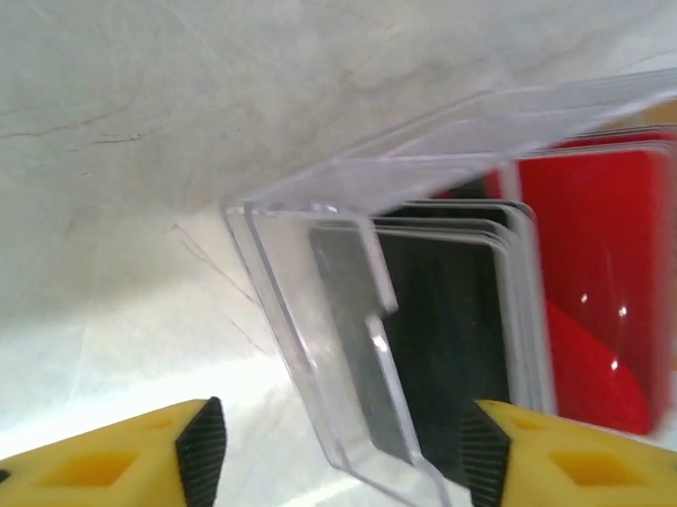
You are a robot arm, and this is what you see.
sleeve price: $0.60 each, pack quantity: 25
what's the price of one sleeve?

$0.60 each

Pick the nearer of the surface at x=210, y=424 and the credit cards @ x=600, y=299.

The surface at x=210, y=424.

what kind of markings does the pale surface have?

it has thin, crack-like reddish-brown lines and faint scratches.

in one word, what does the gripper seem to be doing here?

grasping

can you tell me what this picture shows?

a gripper with yellow and black fingers is reaching toward a clear plastic holder with black and red card-like items in it, on a pale marked surface.

